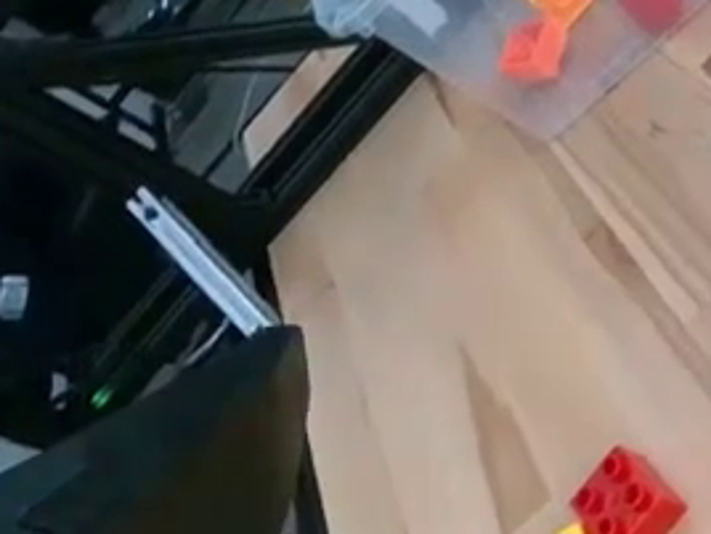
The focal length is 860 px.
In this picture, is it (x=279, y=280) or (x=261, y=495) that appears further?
(x=279, y=280)

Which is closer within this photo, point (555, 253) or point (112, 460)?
point (112, 460)

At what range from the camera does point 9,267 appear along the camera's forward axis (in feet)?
6.043

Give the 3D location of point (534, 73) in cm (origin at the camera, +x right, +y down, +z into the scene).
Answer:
(9.6, -10.3, 44.6)

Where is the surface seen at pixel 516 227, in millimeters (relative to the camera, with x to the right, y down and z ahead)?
(91, -22, 476)

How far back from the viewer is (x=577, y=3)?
41.7 centimetres

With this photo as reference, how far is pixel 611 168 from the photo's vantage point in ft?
1.429

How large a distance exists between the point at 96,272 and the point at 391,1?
5.636 feet

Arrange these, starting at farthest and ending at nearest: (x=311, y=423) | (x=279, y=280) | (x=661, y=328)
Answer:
1. (x=279, y=280)
2. (x=311, y=423)
3. (x=661, y=328)

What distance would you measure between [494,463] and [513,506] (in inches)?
1.01

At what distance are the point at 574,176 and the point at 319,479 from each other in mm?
229

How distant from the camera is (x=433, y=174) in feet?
1.855

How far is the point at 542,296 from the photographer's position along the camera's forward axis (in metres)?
0.435

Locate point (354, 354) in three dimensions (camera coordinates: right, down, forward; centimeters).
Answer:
(0.2, 5.4, 54.7)

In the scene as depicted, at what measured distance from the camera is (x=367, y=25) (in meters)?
0.399

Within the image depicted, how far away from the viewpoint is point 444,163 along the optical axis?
56.1 centimetres

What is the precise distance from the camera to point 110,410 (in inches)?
30.82

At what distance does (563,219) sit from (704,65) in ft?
0.354

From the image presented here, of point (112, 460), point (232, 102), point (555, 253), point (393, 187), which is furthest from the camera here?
point (232, 102)

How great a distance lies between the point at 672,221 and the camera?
38.8 centimetres

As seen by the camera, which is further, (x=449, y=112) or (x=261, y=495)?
(x=449, y=112)

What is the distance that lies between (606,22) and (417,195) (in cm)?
18.4

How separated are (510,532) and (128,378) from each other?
1.491 ft
